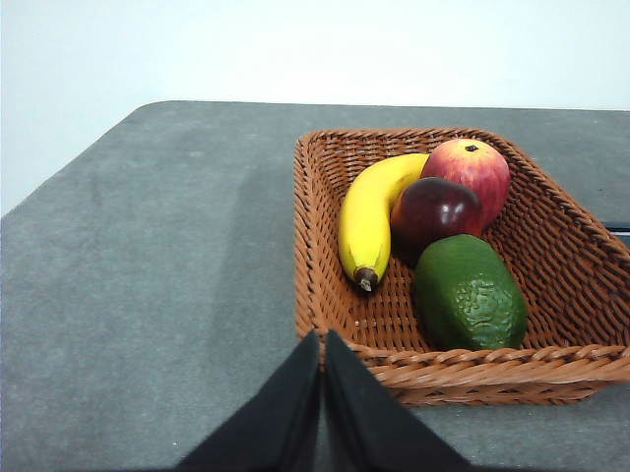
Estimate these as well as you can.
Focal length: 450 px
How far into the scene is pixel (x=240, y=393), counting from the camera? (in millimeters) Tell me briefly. Pixel (x=240, y=393) is at a depth of 248 millimeters.
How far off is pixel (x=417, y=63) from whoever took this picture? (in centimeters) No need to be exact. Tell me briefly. Pixel (x=417, y=63) appears at a camera distance of 68 centimeters.
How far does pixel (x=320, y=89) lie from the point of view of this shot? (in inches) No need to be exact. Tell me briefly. The camera sees pixel (x=320, y=89) at a depth of 28 inches.
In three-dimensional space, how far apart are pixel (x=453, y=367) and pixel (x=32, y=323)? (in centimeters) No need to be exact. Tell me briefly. Going straight from pixel (x=453, y=367) to pixel (x=32, y=323) covers 27 centimeters.
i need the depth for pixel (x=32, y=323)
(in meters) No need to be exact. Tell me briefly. In camera coordinates, pixel (x=32, y=323) has a depth of 0.29 meters.
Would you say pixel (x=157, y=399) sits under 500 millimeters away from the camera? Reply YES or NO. YES
